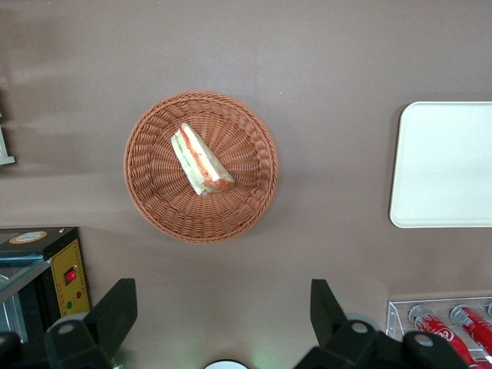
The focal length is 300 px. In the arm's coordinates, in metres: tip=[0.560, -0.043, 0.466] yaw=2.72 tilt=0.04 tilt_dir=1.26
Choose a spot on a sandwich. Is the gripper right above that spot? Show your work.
Sandwich: at (207, 174)
Going straight down, the gripper lands at: (239, 169)
Error right in the image ≈ -0.051 m
Error up in the image ≈ 0.007 m
Image right, in the arm's axes = (cos(yaw), sin(yaw)) = (cos(2.72), sin(2.72)) = (-0.912, 0.409)
Image up, in the arm's axes = (-sin(yaw), cos(yaw)) = (-0.409, -0.912)
Move = error right × image right + error up × image up = -0.051 × (-0.912, 0.409) + 0.007 × (-0.409, -0.912) = (0.044, -0.027) m
Target = tip + move = (0.560, -0.043) + (0.044, -0.027) = (0.604, -0.070) m
Length of the move = √(0.044² + (-0.027)²) = 0.052 m
Lined up (within 0.02 m)? 0.052 ≥ 0.02, so no
